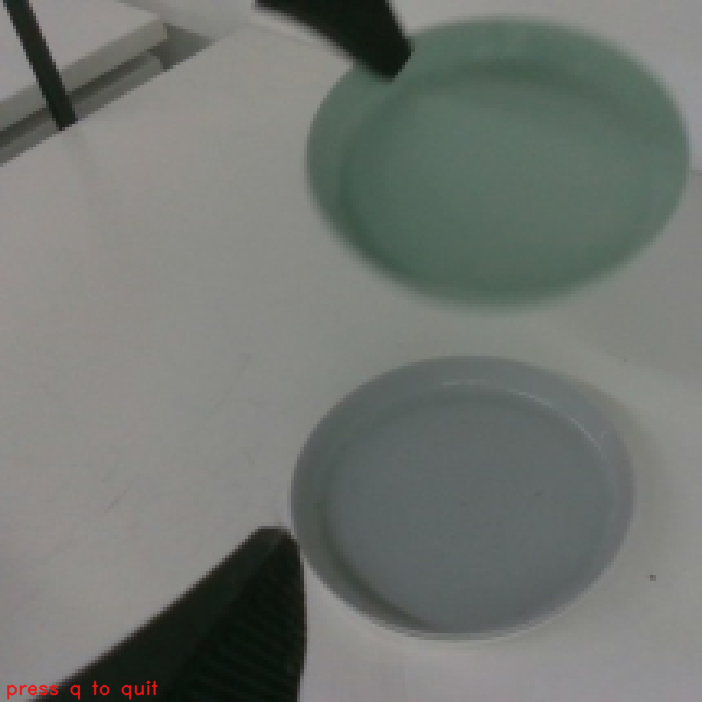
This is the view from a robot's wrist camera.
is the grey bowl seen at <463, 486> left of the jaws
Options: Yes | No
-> Yes
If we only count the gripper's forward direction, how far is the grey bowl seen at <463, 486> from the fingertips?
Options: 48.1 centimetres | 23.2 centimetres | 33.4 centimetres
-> 33.4 centimetres
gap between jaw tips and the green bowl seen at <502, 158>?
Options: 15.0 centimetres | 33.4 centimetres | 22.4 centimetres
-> 33.4 centimetres
